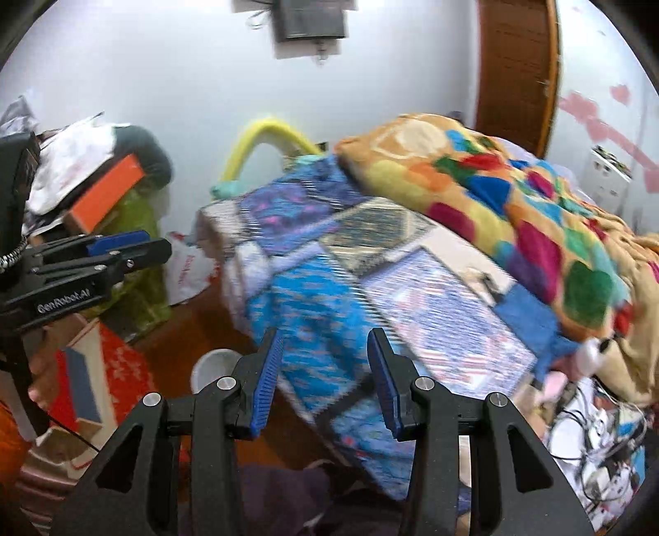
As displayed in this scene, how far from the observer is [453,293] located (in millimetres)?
411

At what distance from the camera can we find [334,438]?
0.37 meters

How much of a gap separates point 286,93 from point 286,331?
1239 mm

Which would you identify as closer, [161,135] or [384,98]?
[161,135]

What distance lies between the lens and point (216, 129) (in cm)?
101.2

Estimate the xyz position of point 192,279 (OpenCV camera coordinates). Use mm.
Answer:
(-586, 29, 1046)

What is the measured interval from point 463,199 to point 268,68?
1.12 meters

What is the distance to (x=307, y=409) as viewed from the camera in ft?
1.36

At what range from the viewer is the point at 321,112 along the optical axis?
1.29 m

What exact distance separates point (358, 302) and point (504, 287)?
0.960 feet

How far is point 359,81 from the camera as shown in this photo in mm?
1269

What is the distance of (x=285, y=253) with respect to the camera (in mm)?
529

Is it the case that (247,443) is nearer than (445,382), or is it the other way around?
(445,382)

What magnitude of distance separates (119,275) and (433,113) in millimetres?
2516

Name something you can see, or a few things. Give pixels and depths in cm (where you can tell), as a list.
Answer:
- white trash bin (211, 365): 70.3 cm
- white plastic bag (189, 271): 102.6 cm
- red floral box (106, 371)

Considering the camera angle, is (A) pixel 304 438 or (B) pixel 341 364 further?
(A) pixel 304 438

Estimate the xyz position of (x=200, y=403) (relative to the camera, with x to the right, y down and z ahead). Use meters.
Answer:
(-0.038, 0.040, 0.065)

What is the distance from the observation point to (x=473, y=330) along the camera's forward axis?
35.8 centimetres
